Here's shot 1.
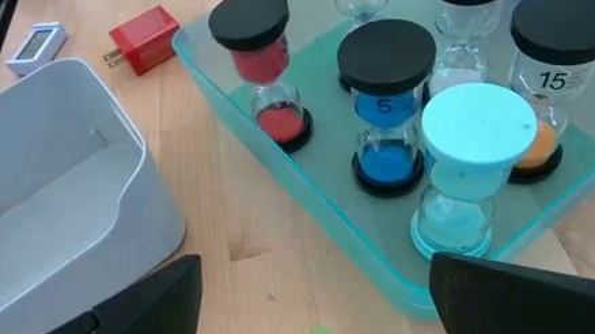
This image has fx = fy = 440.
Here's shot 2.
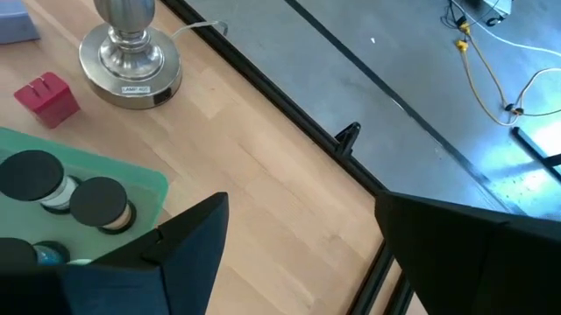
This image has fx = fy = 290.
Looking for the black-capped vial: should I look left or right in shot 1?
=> Right
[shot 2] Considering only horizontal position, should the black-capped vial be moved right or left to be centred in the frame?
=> Right
